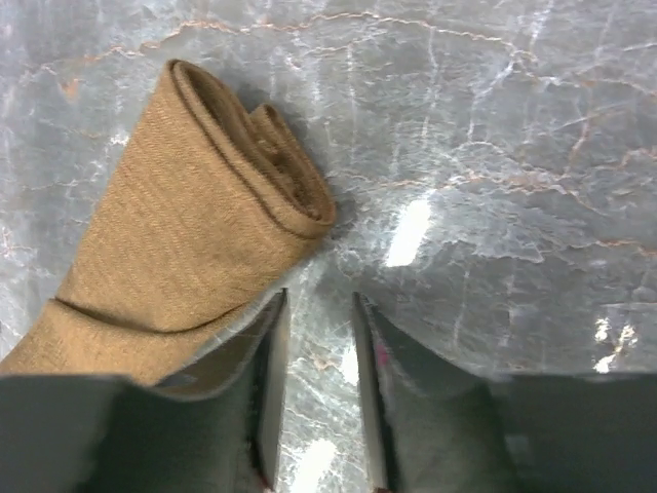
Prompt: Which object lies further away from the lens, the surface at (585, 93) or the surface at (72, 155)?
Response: surface at (72, 155)

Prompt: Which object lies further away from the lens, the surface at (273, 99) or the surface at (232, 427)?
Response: surface at (273, 99)

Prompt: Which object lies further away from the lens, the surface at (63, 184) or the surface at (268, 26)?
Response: surface at (63, 184)

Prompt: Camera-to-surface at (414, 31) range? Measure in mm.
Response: 133

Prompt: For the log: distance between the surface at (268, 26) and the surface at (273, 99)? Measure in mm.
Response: 29

